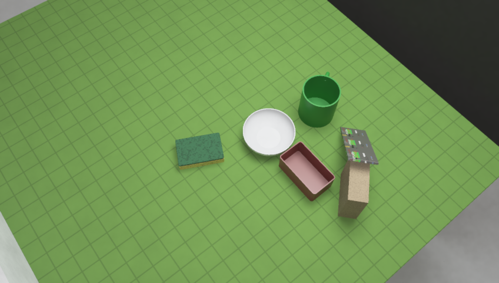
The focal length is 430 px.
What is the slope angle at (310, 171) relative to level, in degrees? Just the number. 0
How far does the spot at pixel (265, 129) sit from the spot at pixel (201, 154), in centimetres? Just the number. 17.6
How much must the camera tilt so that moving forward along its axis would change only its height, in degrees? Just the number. 27
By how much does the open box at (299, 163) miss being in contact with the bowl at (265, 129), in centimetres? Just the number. 0.7
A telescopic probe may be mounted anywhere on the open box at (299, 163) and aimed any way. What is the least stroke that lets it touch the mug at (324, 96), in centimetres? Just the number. 7.5
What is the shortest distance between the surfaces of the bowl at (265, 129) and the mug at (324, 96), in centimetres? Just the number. 3.5
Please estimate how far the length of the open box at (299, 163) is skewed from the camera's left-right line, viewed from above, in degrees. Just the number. 51
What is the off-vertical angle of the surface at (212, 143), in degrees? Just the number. 90
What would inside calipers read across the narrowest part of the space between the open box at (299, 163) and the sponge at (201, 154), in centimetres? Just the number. 13.1
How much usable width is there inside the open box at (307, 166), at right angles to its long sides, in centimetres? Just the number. 6.3
